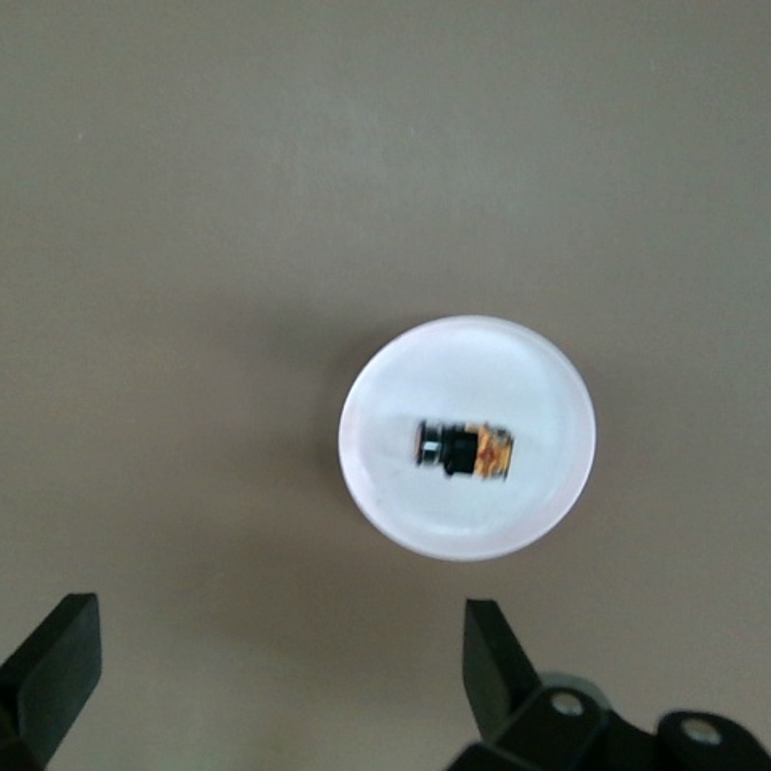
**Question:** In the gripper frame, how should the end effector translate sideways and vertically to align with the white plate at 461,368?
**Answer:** Right: 111 millimetres, up: 40 millimetres

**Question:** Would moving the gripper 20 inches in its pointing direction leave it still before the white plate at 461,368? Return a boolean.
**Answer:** False

